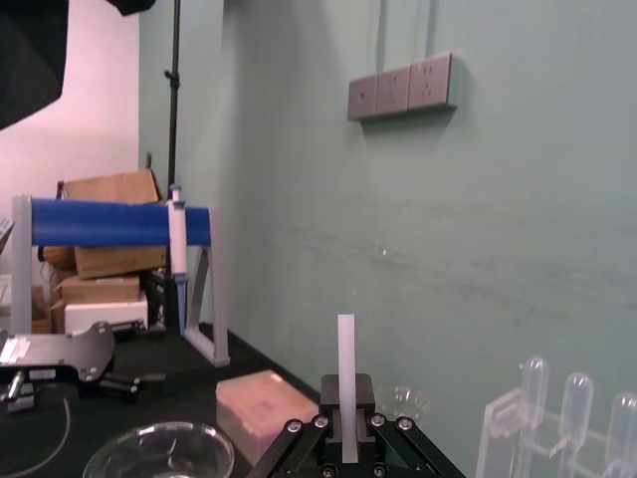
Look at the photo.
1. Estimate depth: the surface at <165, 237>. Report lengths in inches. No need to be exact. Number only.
26
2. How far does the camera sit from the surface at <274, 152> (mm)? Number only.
1212
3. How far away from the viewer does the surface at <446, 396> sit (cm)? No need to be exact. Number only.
74
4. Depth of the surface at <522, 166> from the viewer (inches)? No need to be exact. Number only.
25
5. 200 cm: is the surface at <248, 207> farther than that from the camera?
No.
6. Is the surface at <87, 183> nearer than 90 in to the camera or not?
Yes.
